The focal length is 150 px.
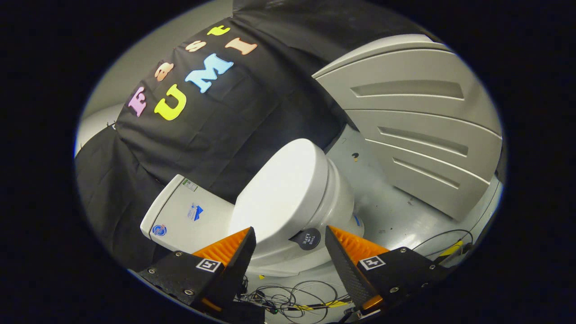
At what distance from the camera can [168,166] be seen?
0.90 m

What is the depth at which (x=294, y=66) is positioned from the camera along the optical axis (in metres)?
0.91

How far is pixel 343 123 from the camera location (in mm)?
1158

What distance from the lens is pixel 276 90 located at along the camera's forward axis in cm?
96.6

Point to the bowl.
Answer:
[335,205]

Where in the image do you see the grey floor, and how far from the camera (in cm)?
(391, 211), 44.1 cm

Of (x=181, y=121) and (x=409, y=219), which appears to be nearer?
(x=409, y=219)

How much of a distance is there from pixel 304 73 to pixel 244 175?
104.8 cm

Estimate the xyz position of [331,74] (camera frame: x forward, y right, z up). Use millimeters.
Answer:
(209, 70, 195)

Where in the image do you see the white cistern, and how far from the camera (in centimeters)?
[186,216], 37.4 centimeters

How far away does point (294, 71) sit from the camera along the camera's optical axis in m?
0.94

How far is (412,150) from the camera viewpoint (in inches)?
8.54

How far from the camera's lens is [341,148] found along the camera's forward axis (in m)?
0.98

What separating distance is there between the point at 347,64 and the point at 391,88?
78mm

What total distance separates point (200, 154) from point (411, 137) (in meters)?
1.20

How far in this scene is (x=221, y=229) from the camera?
1.381 ft

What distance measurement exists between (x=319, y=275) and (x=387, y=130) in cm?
62.0

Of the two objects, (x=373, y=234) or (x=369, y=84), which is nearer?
(x=369, y=84)

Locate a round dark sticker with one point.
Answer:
(308, 238)

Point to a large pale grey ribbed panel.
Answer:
(419,134)

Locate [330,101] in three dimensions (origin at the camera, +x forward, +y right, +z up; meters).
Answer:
(1.057, 0.304, 0.612)

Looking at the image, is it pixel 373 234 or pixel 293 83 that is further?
pixel 293 83
